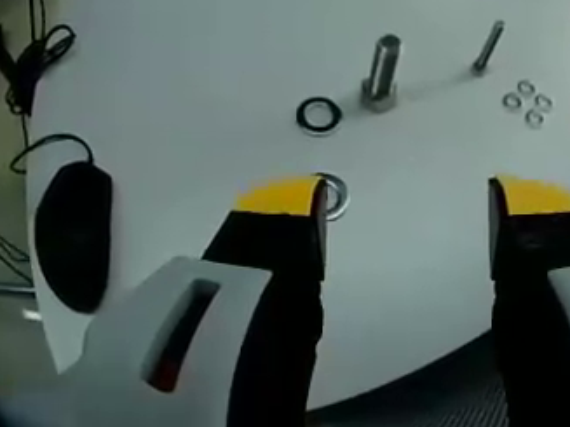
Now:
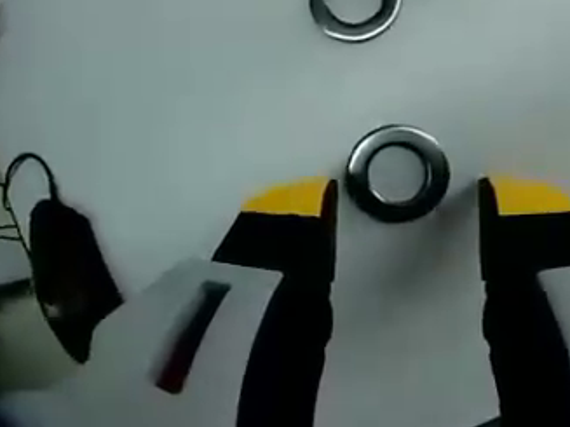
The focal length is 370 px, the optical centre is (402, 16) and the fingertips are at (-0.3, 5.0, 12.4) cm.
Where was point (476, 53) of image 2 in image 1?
[376, 153]
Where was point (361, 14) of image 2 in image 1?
[320, 123]
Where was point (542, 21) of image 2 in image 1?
[414, 145]
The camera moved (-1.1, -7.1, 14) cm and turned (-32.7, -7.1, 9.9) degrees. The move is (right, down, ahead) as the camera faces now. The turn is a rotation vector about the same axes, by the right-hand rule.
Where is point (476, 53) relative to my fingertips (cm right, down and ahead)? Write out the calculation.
In image 1: (376, 153)
Lens distortion: too large to triangulate
Estimated depth ≈ 14.0 cm
Right of the camera = (x - centre x) · depth / focal length = (476 - 402) · 14.0 / 370 = 2.8 cm
Down from the camera = (y - centre y) · depth / focal length = (53 - 16) · 14.0 / 370 = 1.4 cm
Offset = (right, down, depth) - fingertips = (2.8, 1.4, 14.0) - (-0.3, 5.0, 12.4) = (3.1, -3.6, 1.6) cm
Between the fingers? no
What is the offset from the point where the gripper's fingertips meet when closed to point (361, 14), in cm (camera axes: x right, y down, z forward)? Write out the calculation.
In image 1: (320, 123)
Lens distortion: too large to triangulate
Estimated depth ≈ 14.4 cm
Right of the camera = (x - centre x) · depth / focal length = (361 - 402) · 14.4 / 370 = -1.6 cm
Down from the camera = (y - centre y) · depth / focal length = (14 - 16) · 14.4 / 370 = -0.1 cm
Offset = (right, down, depth) - fingertips = (-1.6, -0.1, 14.4) - (-0.3, 5.0, 12.4) = (-1.3, -5.1, 2.0) cm
Between the fingers? no
